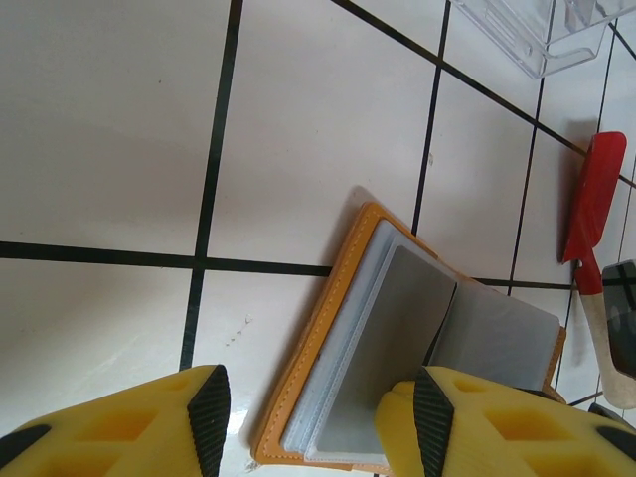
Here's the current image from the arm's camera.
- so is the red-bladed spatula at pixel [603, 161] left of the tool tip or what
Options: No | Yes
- No
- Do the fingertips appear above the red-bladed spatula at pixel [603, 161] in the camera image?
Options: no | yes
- no
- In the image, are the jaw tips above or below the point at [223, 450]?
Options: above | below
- above
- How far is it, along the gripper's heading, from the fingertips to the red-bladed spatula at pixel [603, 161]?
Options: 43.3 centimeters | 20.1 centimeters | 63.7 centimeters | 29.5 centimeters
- 20.1 centimeters
